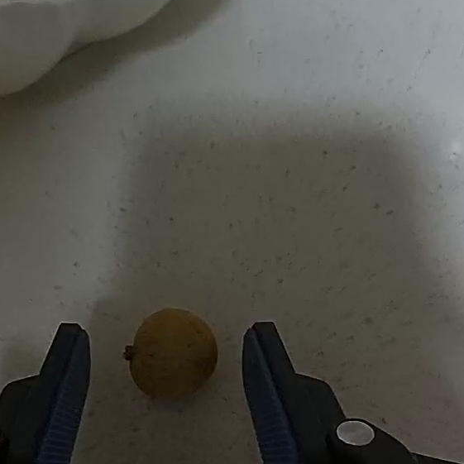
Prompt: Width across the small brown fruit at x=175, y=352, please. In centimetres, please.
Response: 2.4 centimetres

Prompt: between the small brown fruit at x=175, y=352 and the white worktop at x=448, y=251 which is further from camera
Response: the white worktop

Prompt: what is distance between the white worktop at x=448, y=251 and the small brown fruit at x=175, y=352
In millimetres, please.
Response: 92 millimetres

